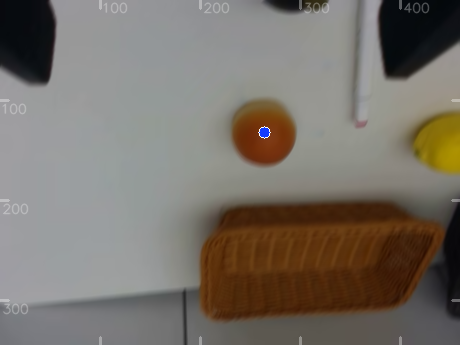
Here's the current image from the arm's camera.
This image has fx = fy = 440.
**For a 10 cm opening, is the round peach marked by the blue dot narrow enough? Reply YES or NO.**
YES.

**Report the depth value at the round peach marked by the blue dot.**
40.8 cm.

